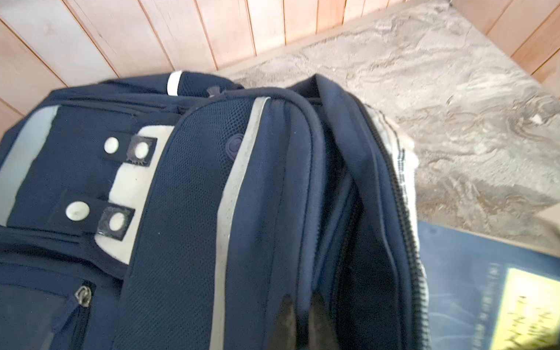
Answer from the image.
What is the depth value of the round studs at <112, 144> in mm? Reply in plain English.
The camera is 258 millimetres from the round studs at <112, 144>.
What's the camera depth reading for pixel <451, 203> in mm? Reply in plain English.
Roughly 330 millimetres.
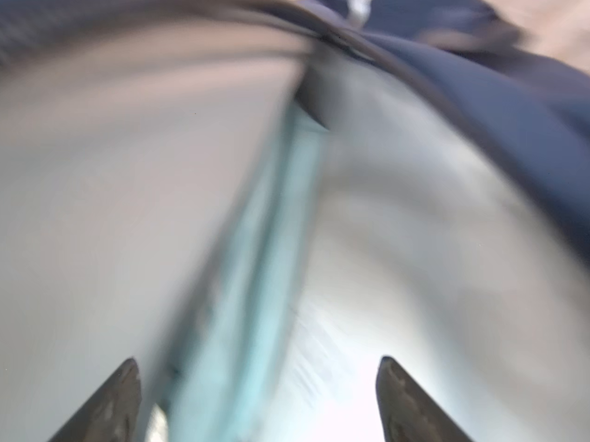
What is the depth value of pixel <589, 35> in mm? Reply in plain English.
The camera is 203 millimetres from pixel <589, 35>.
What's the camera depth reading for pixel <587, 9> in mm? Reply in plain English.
Roughly 207 millimetres.
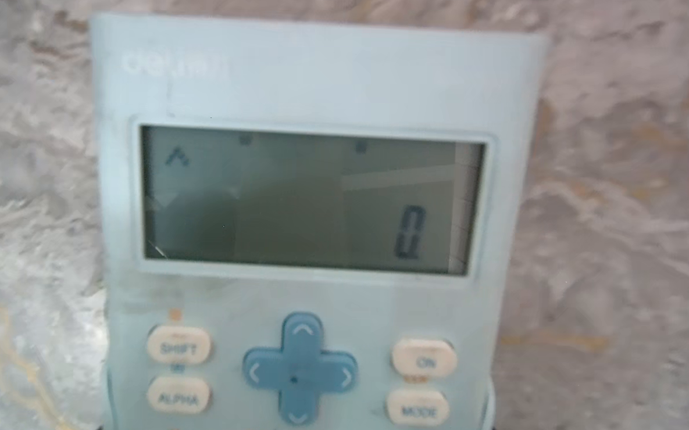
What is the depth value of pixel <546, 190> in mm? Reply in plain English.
The camera is 92 millimetres from pixel <546, 190>.
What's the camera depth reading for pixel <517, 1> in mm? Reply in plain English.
Roughly 84 millimetres.
